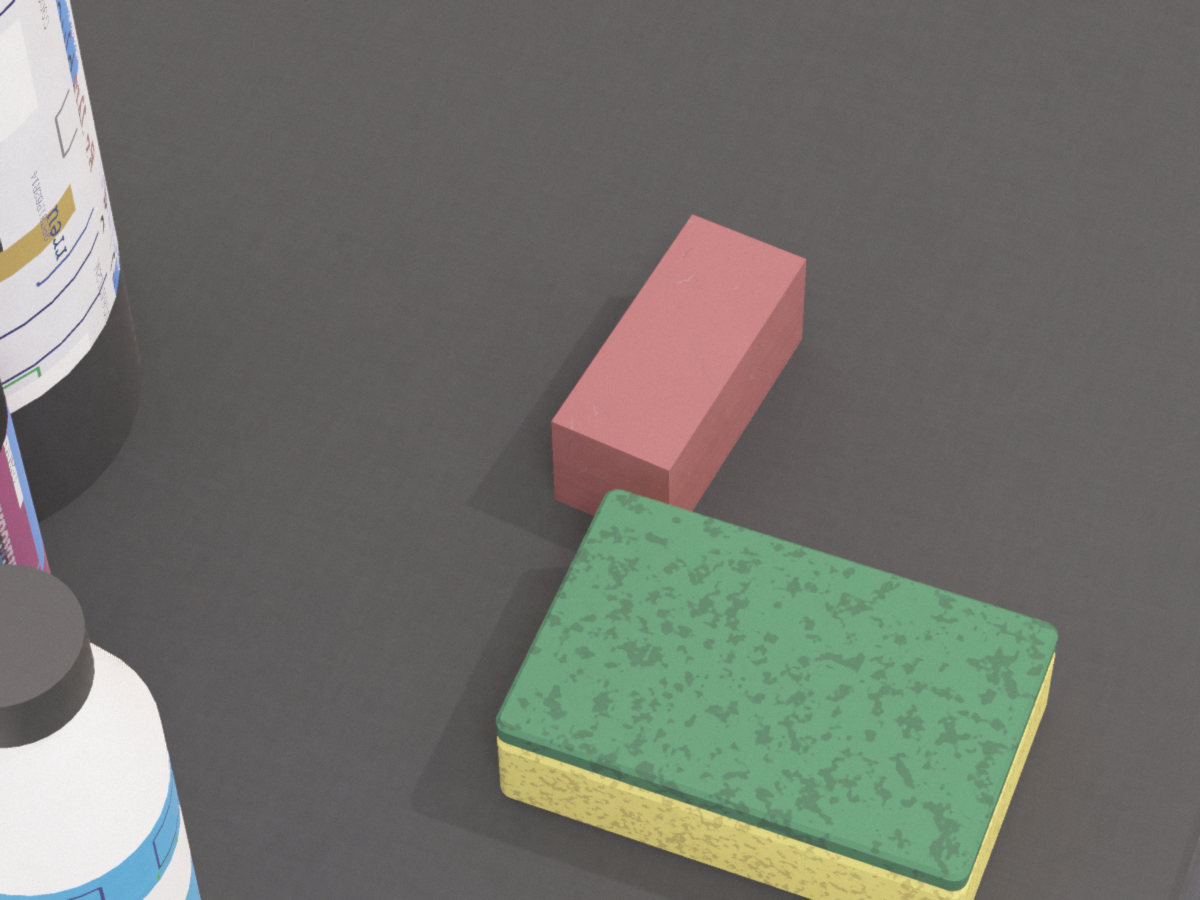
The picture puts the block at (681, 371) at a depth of 73 centimeters.
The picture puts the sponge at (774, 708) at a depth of 68 centimeters.
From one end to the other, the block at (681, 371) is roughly 7 centimeters.
